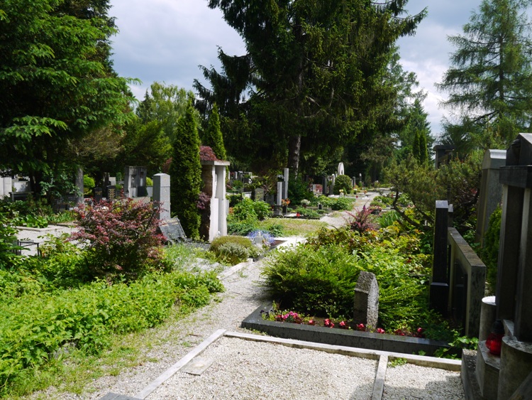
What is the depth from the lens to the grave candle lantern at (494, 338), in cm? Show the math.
Edges: (498, 320), (491, 354)
True span across the line of sight ≈ 24.9 cm
Apparent span = sqrt((498 - 491)^2 + (354 - 320)^2) = 35 px
Focal length ≈ 430 px
Depth = focal length * true span / apparent span = 430 * 24.9 / 35 = 305.9 cm
